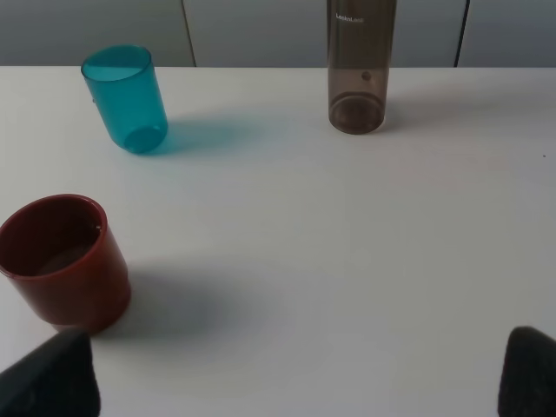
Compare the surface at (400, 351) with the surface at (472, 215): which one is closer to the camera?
The surface at (400, 351)

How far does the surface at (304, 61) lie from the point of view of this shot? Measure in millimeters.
803 mm

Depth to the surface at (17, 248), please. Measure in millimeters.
391 mm

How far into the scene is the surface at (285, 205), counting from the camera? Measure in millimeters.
504 mm

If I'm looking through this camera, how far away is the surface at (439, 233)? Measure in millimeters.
469 mm

